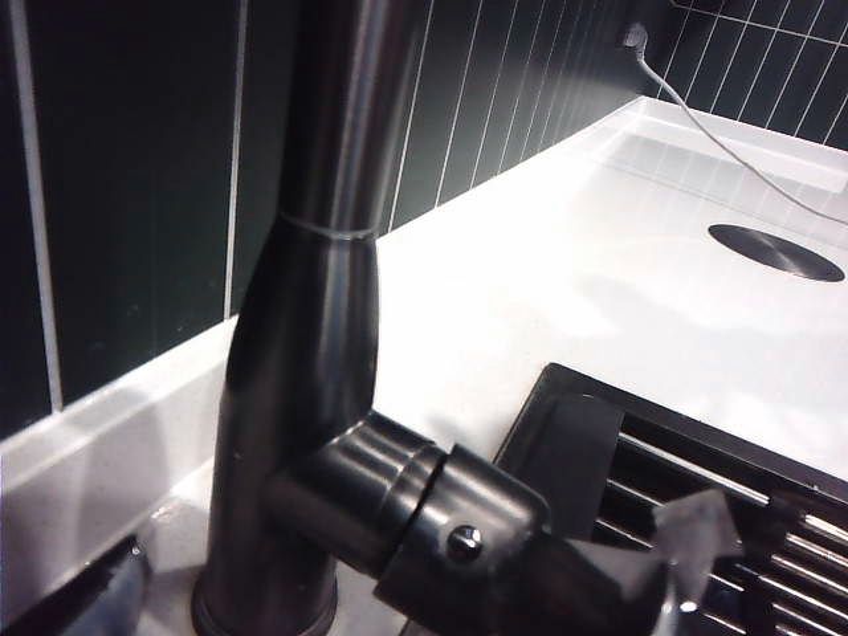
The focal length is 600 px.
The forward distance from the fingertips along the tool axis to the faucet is 4.9 cm.
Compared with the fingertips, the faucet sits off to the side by 2.0 cm left.
